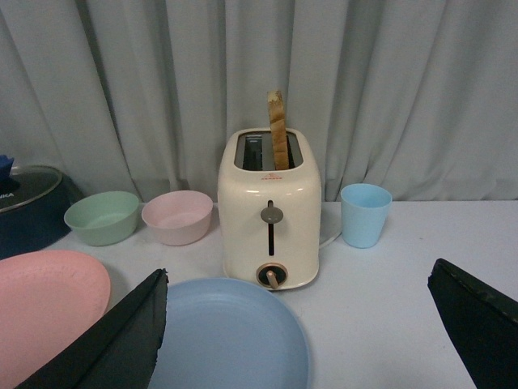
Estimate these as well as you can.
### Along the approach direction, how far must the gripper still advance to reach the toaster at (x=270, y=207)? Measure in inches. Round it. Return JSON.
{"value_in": 9}

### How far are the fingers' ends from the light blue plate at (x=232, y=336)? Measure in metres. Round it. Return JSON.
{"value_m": 0.31}

